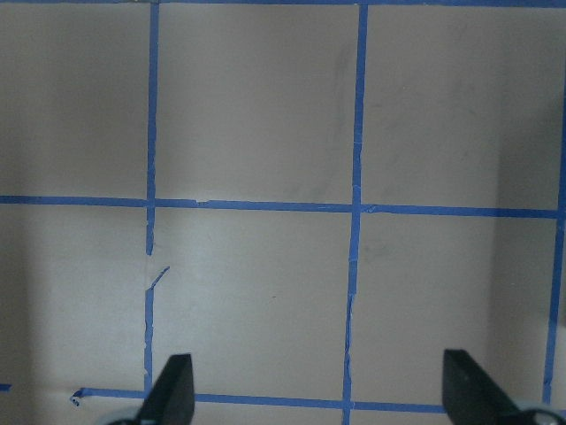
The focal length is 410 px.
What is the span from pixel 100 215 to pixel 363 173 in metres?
0.322

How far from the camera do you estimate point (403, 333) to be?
0.493m

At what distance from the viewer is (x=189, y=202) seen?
0.492 m

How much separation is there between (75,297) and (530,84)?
23.60 inches

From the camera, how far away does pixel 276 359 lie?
501 millimetres

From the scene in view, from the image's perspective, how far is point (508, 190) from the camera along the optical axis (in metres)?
0.478

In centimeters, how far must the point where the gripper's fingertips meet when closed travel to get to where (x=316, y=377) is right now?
37.2

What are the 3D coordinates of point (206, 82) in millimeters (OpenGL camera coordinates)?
(-97, 150, -482)

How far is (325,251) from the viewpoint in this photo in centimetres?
49.0

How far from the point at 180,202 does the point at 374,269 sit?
0.808 ft

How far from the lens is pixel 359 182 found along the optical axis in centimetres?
48.4

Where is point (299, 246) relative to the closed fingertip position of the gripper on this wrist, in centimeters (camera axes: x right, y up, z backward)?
(0.2, 1.6, -33.2)

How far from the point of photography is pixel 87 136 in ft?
1.614

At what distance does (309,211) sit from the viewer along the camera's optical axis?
1.601 ft

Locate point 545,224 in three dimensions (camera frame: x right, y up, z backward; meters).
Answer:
(0.302, -0.017, -0.479)

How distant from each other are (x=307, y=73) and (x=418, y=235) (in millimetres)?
232

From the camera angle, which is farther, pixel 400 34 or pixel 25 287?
pixel 25 287

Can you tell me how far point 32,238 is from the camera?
50.3 centimetres

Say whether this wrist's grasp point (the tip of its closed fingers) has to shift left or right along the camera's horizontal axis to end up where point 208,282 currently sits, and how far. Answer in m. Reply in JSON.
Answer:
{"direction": "left", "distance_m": 0.108}

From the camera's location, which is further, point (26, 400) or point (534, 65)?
point (26, 400)

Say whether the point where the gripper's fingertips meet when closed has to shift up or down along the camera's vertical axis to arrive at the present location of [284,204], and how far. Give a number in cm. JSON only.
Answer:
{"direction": "up", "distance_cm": 6.6}

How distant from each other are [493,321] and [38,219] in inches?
22.33

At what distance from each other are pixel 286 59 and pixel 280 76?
21 millimetres

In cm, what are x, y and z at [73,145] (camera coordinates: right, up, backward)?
(-25.9, 7.7, -49.3)
